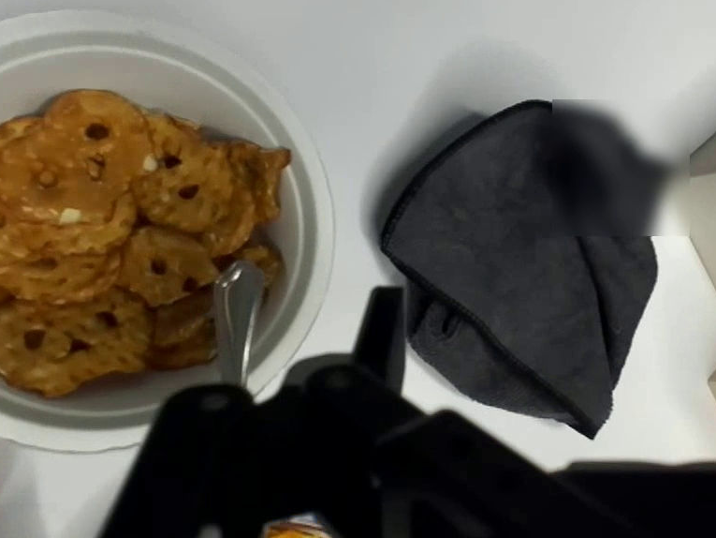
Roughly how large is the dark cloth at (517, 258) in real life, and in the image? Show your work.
True size ≈ 15.3 cm
Opposite edges: (470, 397), (570, 107)
Apparent size = √((570 - 470)² + (397 - 107)²) = 307 px
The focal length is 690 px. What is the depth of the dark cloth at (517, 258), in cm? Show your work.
Depth = focal length × true size / apparent size = 690 × 15.3 / 307 = 34.4 cm
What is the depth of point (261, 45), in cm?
32.9
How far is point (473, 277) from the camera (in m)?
0.335
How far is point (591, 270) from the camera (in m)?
0.372
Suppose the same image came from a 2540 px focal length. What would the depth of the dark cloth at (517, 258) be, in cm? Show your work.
Depth = focal length × true size / apparent size = 2540 × 15.3 / 307 = 126.6 cm
